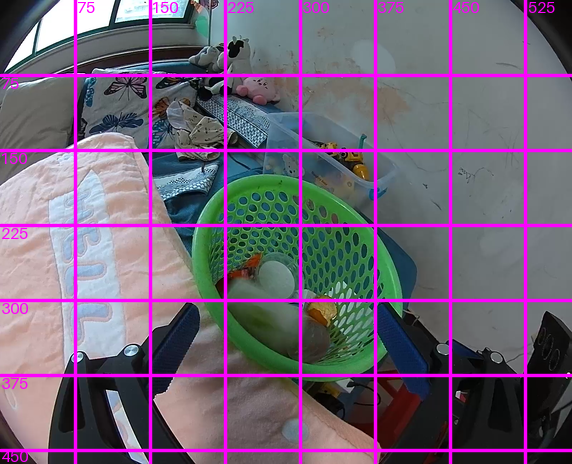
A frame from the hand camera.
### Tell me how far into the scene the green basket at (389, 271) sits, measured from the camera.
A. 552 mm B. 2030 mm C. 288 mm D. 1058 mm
C.

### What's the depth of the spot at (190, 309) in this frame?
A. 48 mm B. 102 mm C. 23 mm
B.

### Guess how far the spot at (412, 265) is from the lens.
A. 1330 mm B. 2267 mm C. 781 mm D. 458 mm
C.

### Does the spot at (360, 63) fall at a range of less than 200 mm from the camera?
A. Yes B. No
B.

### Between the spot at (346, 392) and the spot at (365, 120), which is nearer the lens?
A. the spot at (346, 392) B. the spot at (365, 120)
A.

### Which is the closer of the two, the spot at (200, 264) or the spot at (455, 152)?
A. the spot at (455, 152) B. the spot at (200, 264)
B.

